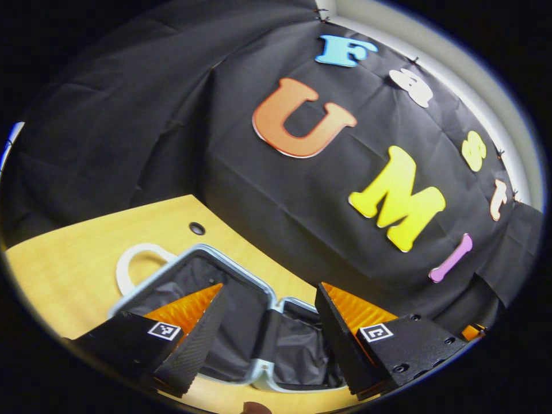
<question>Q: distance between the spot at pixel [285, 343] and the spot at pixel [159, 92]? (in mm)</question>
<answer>882mm</answer>
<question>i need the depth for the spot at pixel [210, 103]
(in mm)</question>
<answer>524mm</answer>
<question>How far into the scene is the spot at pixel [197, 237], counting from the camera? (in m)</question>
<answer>0.450m</answer>
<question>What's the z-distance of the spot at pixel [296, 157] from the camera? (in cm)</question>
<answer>54.6cm</answer>
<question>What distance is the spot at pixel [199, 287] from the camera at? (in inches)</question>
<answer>10.9in</answer>
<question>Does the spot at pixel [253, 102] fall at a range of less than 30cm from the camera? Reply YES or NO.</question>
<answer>NO</answer>
